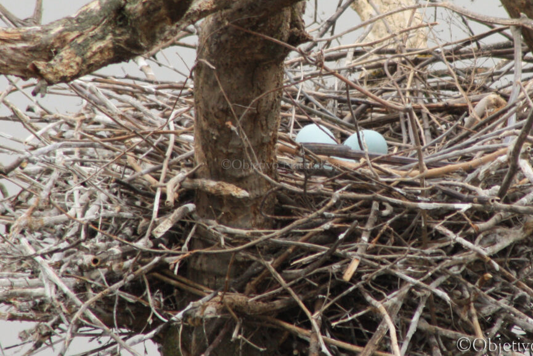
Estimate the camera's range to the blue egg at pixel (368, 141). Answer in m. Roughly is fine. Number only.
1.22

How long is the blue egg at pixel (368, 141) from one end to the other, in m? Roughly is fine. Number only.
0.06

